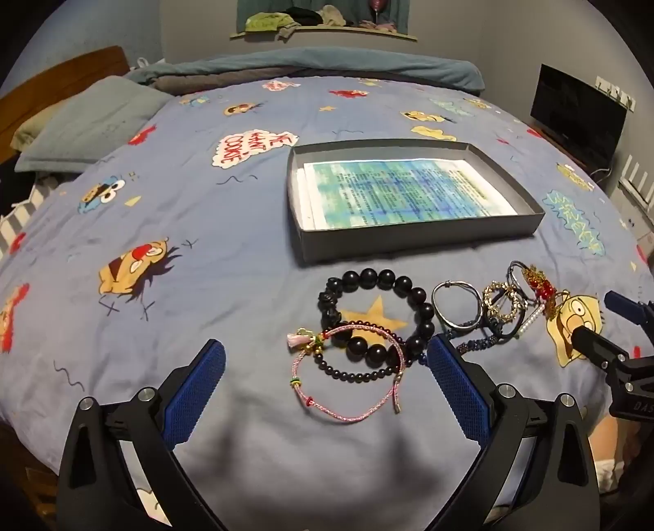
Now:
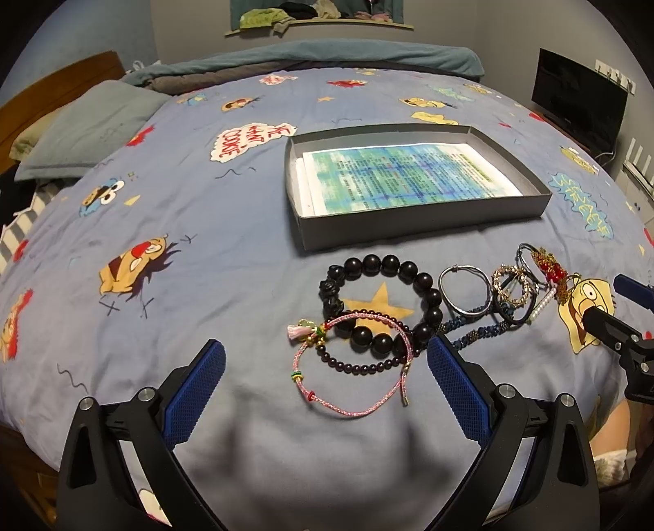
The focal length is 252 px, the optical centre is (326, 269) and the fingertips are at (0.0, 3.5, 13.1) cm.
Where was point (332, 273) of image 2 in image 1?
[331, 285]
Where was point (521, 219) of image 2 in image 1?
[514, 237]
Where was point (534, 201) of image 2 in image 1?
[527, 220]
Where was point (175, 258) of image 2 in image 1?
[176, 263]
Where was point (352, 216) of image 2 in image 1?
[351, 231]
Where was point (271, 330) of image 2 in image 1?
[271, 337]
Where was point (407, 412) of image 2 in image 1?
[398, 419]
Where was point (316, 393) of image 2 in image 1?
[313, 399]
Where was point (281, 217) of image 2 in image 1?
[282, 227]
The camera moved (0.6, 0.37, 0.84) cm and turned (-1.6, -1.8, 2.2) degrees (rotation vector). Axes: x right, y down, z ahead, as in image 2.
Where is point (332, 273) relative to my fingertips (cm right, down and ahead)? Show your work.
Match in image 1: (331, 285)
Lens distortion: small
Without the rotation = (331, 285) rotated by (1.6, 1.8, -2.2) degrees = (339, 278)
Parallax in x = 339 - 332 = 7 px, too small to triangulate
Estimated depth ≈ 18.7 cm
Right of the camera = (x - centre x) · depth / focal length = (332 - 326) · 18.7 / 252 = 0.4 cm
Down from the camera = (y - centre y) · depth / focal length = (273 - 269) · 18.7 / 252 = 0.3 cm
From the fingertips = (right, down, depth) - fingertips = (0.4, 0.3, 18.7) - (0.0, 3.5, 13.1) = (0.4, -3.2, 5.6) cm
Between the fingers? no
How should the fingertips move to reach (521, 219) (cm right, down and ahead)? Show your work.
Match in image 1: (514, 237)
Lens distortion: too large to triangulate
Estimated depth ≈ 21.8 cm
Right of the camera ≈ 22.0 cm
Down from the camera ≈ -5.7 cm
From the fingertips = (right, down, depth) - fingertips = (22.0, -5.7, 21.8) - (0.0, 3.5, 13.1) = (22.0, -9.2, 8.7) cm
Between the fingers? no
